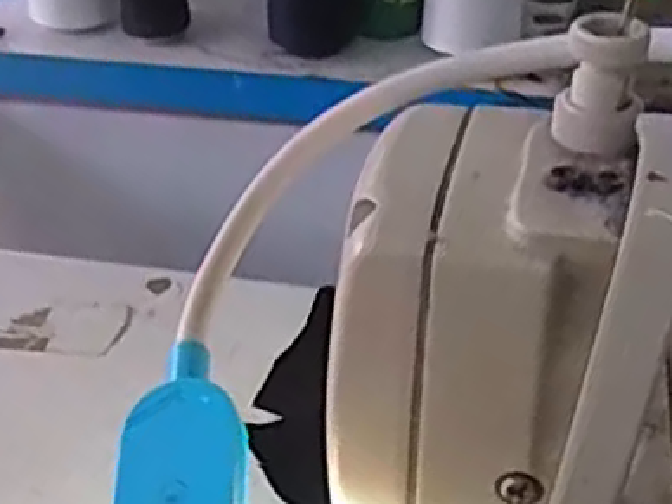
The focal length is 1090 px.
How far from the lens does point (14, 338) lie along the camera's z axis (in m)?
0.613

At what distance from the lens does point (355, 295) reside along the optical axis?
9.30 inches

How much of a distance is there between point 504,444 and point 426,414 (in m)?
0.019

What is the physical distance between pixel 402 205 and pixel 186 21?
73.8 centimetres

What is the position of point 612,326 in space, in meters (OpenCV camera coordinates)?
(0.047, 0.013, 0.189)

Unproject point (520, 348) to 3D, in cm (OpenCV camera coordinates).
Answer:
(4.0, 2.1, 23.6)

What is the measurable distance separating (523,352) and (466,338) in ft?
0.041

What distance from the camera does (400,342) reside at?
23.9 cm

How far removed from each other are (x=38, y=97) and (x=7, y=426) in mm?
440

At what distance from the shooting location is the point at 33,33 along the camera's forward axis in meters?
0.962

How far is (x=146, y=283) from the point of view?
65.1 centimetres

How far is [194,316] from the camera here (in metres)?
0.295

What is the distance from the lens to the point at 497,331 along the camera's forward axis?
0.234 m

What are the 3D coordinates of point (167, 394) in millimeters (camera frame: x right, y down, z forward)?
(-44, 37, 279)

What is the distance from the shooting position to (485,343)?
0.775 ft

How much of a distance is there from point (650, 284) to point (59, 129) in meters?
0.815

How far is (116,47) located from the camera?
0.946 meters
